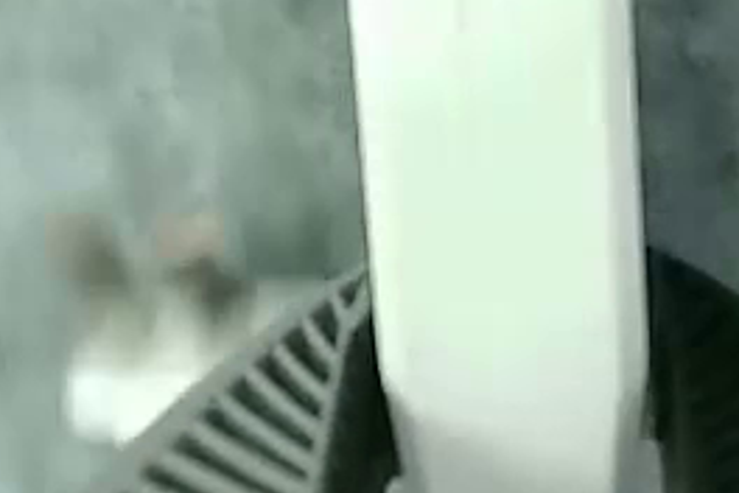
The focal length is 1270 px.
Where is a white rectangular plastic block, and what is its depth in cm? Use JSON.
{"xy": [491, 15], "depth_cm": 9.3}
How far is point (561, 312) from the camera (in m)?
0.10
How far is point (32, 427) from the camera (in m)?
0.12
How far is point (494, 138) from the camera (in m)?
0.10
